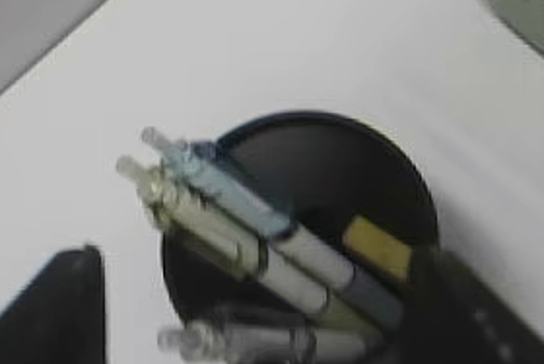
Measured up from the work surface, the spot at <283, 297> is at 6.6 cm.
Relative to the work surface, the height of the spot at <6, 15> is 3.6 cm.
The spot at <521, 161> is 0.0 cm above the work surface.
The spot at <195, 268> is 9.0 cm above the work surface.
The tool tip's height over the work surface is 24.6 cm.
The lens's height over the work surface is 36.6 cm.
